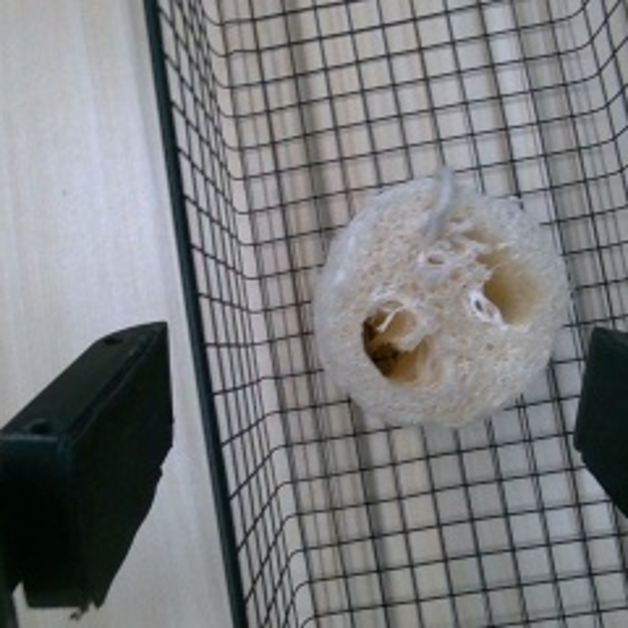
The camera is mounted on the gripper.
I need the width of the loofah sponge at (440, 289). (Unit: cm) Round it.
approximately 6 centimetres
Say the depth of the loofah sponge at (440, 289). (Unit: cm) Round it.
approximately 14 centimetres
